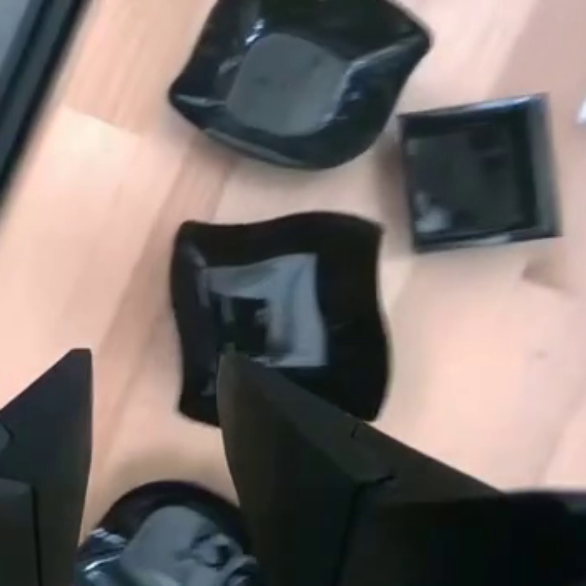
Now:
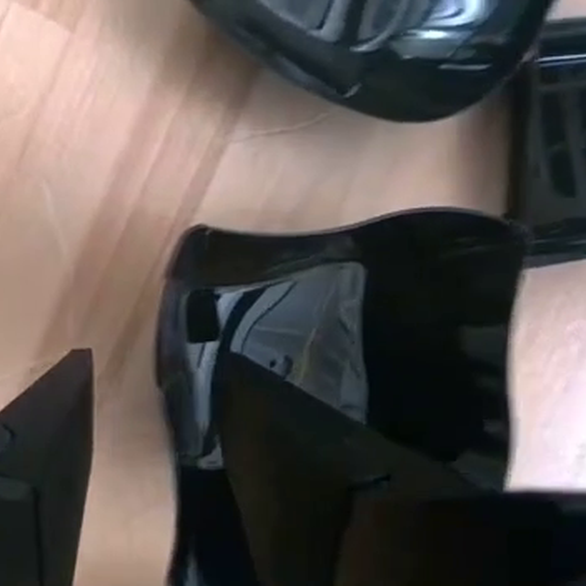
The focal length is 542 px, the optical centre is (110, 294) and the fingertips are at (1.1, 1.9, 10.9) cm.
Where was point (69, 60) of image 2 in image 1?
[139, 152]
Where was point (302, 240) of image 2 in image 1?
[245, 228]
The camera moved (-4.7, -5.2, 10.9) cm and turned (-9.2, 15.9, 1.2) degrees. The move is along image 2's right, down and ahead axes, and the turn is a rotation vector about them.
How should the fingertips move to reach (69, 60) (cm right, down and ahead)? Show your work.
Match in image 1: (139, 152)
Lens distortion: small
Without the rotation = (139, 152) rotated by (9.2, -15.9, -1.2) degrees = (-21, 49)
Parallax in x = -21 − 69 = -90 px
Pixels from centre = -21 − 110 = -131 px
Depth = (focal length × move right − pixels from centre × move ahead) ÷ parallax = (542 × (-4.7) − (-131) × 10.9) ÷ (-90) = (-2547.4 − (-1427.9)) ÷ (-90) = -1119.5 ÷ (-90) = 12.4 cm
Right of the camera = (x − centre x) × depth ÷ focal length = (69 − 110) × 12.4 ÷ 542 = -0.9 cm
Down from the camera = (y − centre y) × depth ÷ focal length = (60 − 294) × 12.4 ÷ 542 = -5.4 cm
Offset = (right, down, depth) − fingertips = (-0.9, -5.4, 12.4) − (1.1, 1.9, 10.9) = (-2.0, -7.3, 1.5) cm
Between the fingers? no
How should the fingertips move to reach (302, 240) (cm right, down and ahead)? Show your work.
Match in image 1: (245, 228)
Lens distortion: small
Without the rotation = (245, 228) rotated by (9.2, -15.9, -1.2) degrees = (91, 139)
Parallax in x = 91 − 302 = -211 px
Pixels from centre = 91 − 110 = -19 px
Depth = (focal length × move right − pixels from centre × move ahead) ÷ parallax = (542 × (-4.7) − (-19) × 10.9) ÷ (-211) = (-2547.4 − (-207.1)) ÷ (-211) = -2340.3 ÷ (-211) = 11.1 cm
Right of the camera = (x − centre x) × depth ÷ focal length = (302 − 110) × 11.1 ÷ 542 = 3.9 cm
Down from the camera = (y − centre y) × depth ÷ focal length = (240 − 294) × 11.1 ÷ 542 = -1.1 cm
Offset = (right, down, depth) − fingertips = (3.9, -1.1, 11.1) − (1.1, 1.9, 10.9) = (2.8, -3.0, 0.2) cm
Between the fingers? no
